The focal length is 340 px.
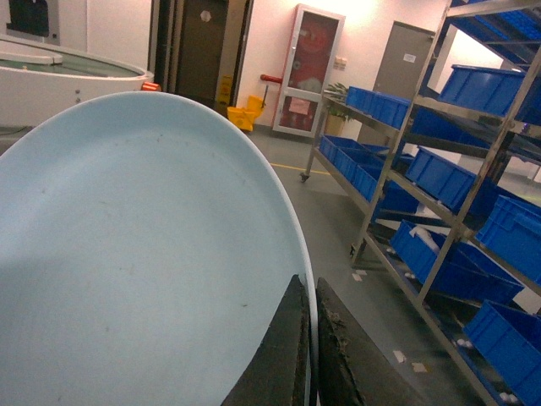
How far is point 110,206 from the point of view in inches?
5.58

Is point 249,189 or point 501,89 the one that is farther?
point 501,89

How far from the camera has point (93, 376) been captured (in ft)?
0.383

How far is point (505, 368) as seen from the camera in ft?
4.093

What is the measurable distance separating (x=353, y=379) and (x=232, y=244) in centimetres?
6.8

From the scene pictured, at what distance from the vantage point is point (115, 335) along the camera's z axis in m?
0.121

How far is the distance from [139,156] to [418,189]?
1.735 meters

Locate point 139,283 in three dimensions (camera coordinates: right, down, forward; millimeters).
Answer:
(-52, 28, 128)

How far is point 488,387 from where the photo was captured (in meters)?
1.194

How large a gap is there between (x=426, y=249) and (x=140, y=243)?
1.830m

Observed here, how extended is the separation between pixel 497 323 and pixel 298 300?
5.064ft

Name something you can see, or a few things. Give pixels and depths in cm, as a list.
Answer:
- blue tray [365,181]: 236.8 cm
- steel rack [439,186]: 162.8 cm

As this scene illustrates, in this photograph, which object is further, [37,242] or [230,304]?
[37,242]

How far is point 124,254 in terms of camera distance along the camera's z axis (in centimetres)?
13.4

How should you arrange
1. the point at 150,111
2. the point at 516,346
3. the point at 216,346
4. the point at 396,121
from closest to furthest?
1. the point at 216,346
2. the point at 150,111
3. the point at 516,346
4. the point at 396,121

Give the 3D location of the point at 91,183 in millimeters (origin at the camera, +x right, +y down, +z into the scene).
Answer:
(-79, -11, 145)

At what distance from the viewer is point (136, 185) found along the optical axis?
141mm

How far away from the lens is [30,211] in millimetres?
145
